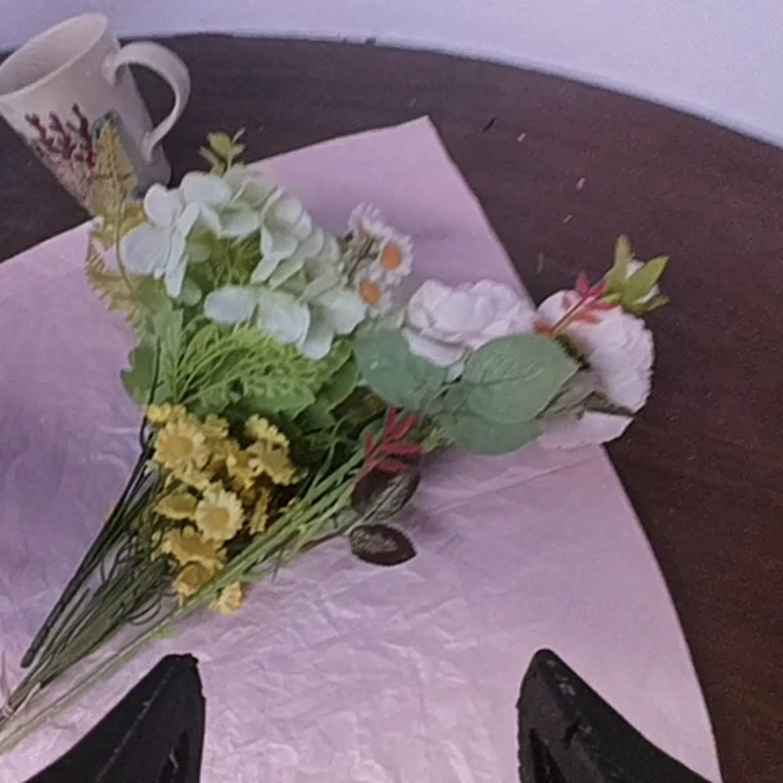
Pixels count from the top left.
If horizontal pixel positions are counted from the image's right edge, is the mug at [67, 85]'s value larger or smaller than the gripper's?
larger
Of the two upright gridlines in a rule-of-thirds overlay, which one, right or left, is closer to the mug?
left
